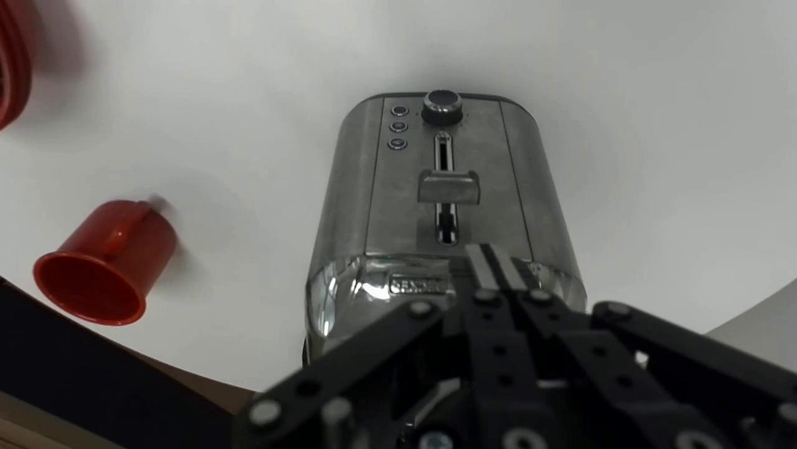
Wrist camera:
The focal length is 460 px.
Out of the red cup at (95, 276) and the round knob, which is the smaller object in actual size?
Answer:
round knob
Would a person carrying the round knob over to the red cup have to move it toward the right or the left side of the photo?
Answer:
left
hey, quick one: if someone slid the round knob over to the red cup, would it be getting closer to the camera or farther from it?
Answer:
farther
